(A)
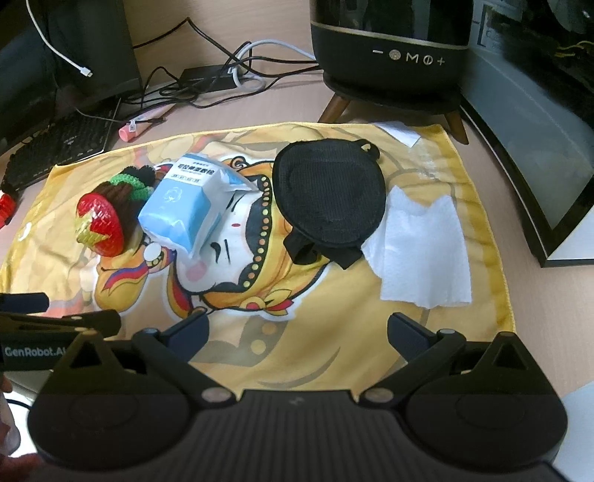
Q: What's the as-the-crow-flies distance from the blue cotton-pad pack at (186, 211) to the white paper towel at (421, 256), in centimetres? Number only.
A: 20.3
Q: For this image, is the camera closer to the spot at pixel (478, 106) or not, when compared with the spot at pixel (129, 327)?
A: no
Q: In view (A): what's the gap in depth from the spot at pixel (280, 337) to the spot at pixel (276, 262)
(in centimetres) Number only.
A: 3.6
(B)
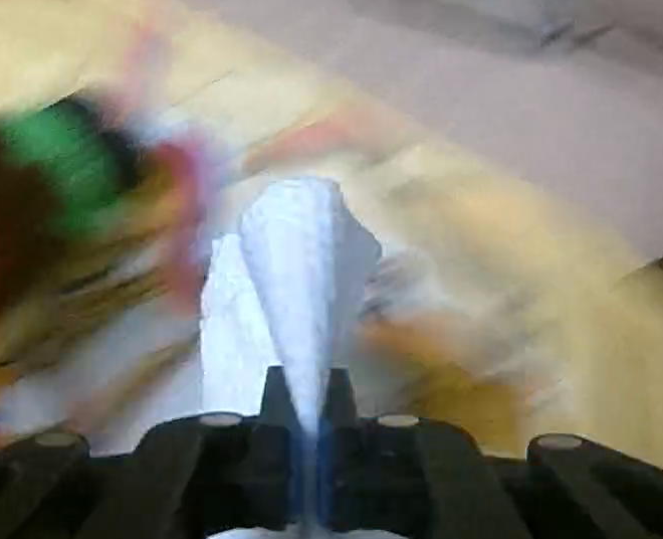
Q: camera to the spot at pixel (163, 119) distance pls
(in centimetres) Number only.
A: 33.2
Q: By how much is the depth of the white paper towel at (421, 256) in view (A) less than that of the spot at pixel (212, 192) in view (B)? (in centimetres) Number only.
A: 9.8
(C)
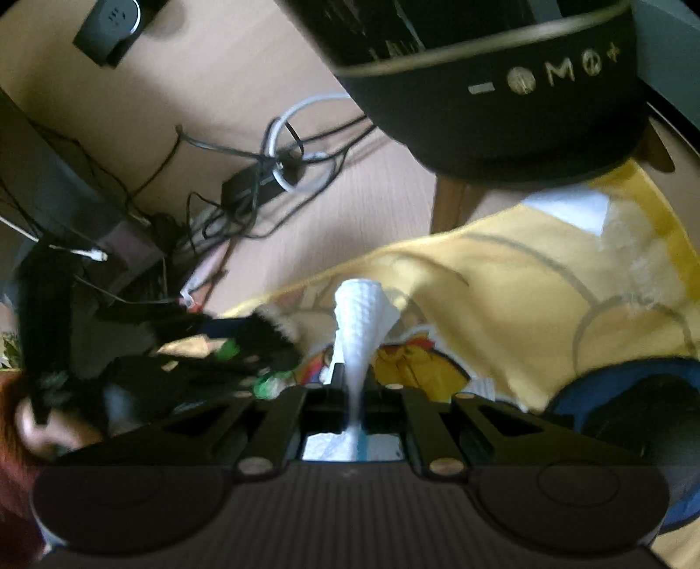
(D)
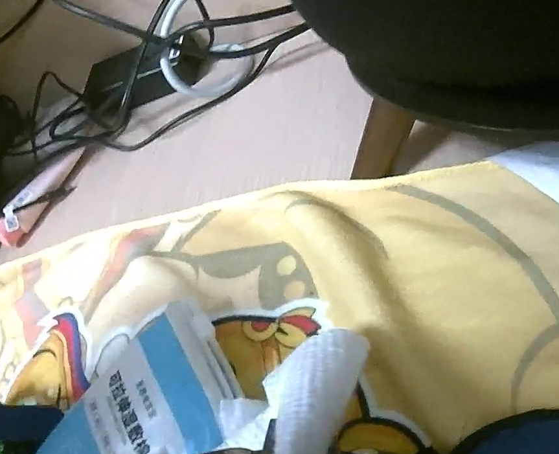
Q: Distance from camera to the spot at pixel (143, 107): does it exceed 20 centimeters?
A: yes
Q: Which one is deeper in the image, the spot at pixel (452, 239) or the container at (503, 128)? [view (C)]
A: spot at pixel (452, 239)
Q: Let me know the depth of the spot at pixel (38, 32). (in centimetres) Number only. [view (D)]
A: 43.4
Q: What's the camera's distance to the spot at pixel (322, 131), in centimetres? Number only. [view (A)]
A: 33.3
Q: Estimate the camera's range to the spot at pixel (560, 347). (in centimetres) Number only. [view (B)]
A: 29.1
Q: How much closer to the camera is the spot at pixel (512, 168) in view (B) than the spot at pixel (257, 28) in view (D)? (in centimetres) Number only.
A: 6.8
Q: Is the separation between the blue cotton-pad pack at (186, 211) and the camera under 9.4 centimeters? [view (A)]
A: no
